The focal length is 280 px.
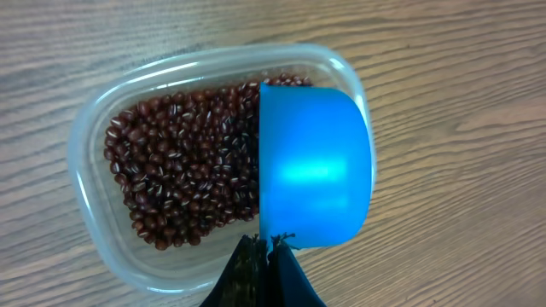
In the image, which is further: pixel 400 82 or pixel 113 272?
pixel 400 82

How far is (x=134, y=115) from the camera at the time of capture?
0.15 m

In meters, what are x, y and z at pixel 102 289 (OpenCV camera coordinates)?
(-0.119, 0.098, 0.194)

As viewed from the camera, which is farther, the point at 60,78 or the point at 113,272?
the point at 113,272

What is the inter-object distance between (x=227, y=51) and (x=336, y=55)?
3.68 inches

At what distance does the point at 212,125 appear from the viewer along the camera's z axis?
0.17 metres

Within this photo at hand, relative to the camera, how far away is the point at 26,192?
17.4cm

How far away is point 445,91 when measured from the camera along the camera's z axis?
284 mm

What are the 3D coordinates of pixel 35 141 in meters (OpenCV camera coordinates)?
(-0.149, -0.007, 0.173)

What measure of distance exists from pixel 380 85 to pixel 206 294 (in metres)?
0.24

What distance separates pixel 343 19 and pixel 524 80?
25.3 cm

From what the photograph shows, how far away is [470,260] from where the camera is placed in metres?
0.32

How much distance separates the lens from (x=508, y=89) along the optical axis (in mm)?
315

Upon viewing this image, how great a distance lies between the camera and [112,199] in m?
0.19

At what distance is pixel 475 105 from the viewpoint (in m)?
0.30

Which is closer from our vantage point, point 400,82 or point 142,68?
point 142,68

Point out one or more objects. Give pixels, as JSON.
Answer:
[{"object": "bright blue scoop", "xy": [315, 166]}]

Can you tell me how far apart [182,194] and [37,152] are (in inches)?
3.91
